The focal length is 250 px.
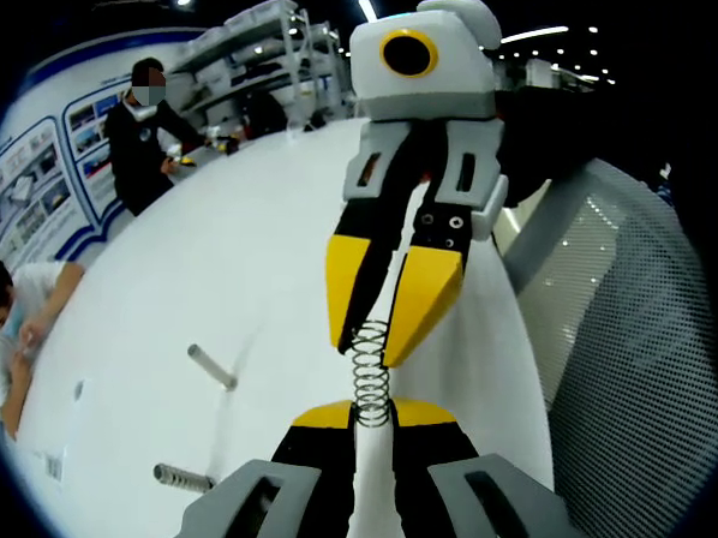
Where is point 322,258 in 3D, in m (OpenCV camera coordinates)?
(-0.045, -0.013, 0.309)

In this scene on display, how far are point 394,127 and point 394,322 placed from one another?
0.109m

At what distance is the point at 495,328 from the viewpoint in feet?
0.653

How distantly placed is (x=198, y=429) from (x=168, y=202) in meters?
0.909

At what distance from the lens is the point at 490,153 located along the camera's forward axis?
9.8cm

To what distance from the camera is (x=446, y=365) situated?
7.18 inches

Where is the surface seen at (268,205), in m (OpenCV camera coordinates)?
(-0.178, -0.124, 0.468)

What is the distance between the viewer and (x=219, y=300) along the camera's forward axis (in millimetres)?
280

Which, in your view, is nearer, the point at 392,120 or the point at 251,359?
the point at 392,120

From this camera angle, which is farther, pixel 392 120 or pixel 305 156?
pixel 305 156

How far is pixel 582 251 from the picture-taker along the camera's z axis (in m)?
0.169

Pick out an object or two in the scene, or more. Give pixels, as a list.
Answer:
- mesh chair (624, 348)
- spring (371, 371)

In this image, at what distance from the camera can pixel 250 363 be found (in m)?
0.208

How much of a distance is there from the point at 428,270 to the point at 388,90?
0.097 meters

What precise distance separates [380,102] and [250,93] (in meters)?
2.271

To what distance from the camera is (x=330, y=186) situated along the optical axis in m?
0.485

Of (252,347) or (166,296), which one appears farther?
(166,296)

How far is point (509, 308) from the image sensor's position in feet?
0.695
